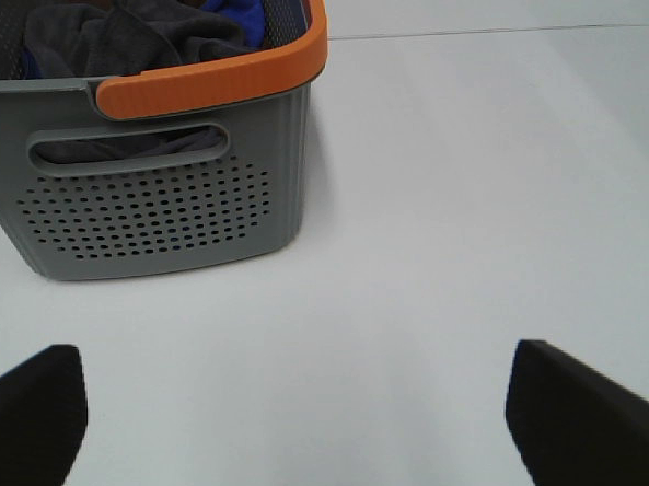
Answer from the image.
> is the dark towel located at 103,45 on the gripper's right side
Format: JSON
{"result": false}
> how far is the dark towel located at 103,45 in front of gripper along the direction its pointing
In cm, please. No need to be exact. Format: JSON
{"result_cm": 38}
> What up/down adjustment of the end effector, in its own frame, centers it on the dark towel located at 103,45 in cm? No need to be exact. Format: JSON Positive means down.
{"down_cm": -6}
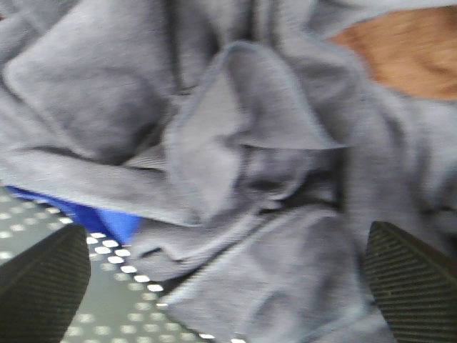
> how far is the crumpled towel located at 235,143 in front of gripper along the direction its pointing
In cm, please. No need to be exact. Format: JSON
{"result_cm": 9}
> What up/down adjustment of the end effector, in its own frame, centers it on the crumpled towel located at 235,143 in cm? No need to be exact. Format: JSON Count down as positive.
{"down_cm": -1}
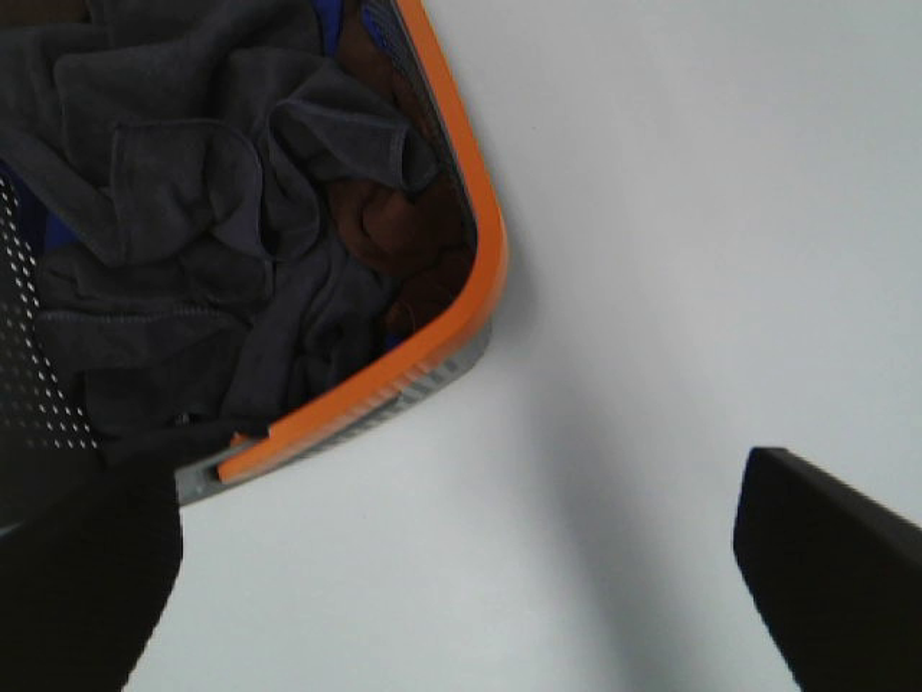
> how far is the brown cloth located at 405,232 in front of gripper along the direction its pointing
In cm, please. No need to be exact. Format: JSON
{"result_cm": 26}
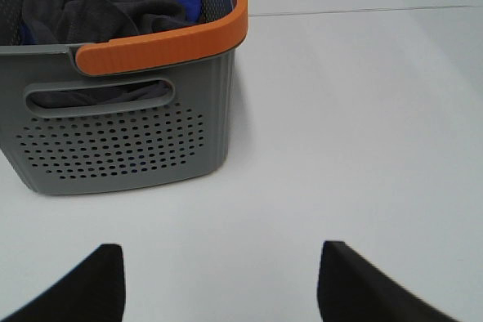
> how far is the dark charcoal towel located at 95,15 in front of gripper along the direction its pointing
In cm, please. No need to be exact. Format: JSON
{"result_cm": 38}
